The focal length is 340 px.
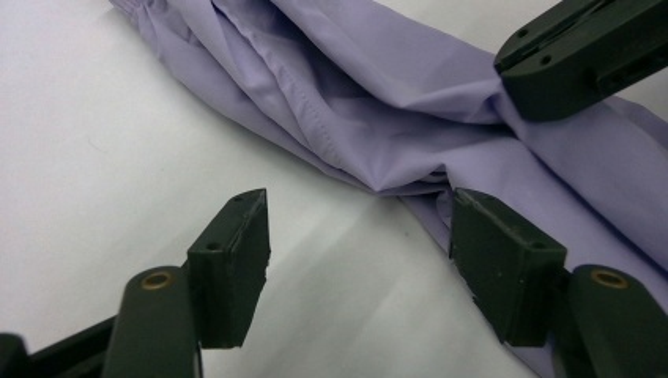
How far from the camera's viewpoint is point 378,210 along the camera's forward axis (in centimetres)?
14.0

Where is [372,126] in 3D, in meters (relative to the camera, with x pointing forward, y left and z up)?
(0.127, -0.015, 0.023)

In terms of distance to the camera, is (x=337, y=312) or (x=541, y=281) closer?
(x=541, y=281)

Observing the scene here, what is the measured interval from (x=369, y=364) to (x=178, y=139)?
0.120 metres

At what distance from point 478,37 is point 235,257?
19.0 cm

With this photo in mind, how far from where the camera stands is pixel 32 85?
0.525ft

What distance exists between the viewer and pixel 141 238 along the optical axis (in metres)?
0.129

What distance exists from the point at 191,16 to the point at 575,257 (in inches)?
6.40

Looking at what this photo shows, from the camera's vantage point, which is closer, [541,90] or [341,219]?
[541,90]

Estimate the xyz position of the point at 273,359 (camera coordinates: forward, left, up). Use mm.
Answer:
(113, 20, -57)

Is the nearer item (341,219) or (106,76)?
(341,219)

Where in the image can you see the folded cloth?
[371, 87]

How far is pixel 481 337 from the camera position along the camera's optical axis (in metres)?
0.120

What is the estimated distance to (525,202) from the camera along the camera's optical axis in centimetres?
12.1

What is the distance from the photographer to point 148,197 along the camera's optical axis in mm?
137

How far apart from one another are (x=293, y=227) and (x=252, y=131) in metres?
0.050

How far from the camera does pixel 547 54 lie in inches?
3.30

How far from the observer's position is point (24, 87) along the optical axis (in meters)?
0.159
